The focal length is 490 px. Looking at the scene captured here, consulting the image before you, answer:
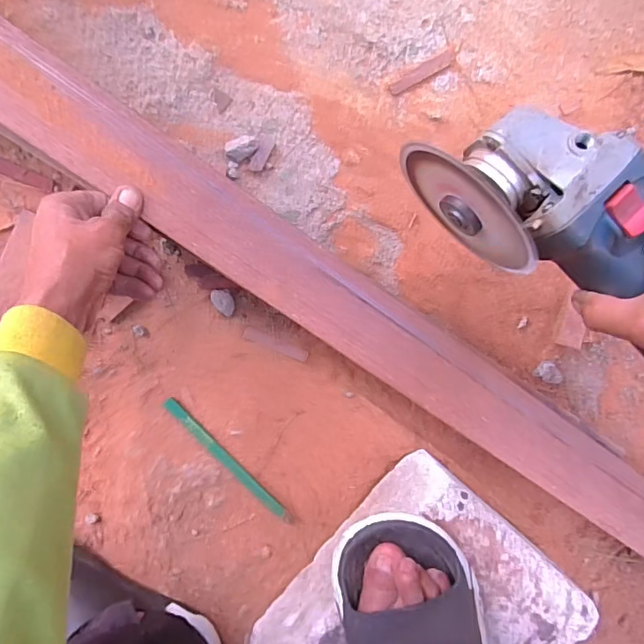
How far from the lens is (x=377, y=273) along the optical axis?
486 mm

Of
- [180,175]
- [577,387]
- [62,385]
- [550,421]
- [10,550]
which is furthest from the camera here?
[577,387]

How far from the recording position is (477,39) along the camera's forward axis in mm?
457

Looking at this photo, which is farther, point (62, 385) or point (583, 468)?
point (583, 468)

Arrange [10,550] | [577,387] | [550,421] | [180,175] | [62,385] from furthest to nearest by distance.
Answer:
1. [577,387]
2. [550,421]
3. [180,175]
4. [62,385]
5. [10,550]

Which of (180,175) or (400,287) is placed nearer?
(180,175)

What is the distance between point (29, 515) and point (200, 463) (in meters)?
0.25

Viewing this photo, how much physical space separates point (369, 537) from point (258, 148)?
347 mm

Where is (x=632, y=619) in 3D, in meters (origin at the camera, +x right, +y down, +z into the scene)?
(0.355, 0.340, 0.561)

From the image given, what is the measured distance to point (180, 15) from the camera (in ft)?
1.41

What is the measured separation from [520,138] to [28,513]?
1.030 ft

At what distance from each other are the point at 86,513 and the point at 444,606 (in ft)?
1.10

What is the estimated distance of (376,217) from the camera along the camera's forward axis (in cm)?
47.2

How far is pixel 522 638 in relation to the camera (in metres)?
0.41

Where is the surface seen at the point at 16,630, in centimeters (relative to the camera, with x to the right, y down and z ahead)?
(-12.8, 12.9, 20.5)

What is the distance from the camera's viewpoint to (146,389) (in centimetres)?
47.3

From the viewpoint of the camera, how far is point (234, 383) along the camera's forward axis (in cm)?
47.8

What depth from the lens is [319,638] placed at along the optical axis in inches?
15.50

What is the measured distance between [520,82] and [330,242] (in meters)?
0.24

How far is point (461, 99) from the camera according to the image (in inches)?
18.06

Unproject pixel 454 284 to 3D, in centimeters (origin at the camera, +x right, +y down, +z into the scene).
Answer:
(12.9, -3.6, 47.8)

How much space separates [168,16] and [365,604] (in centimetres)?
51.2
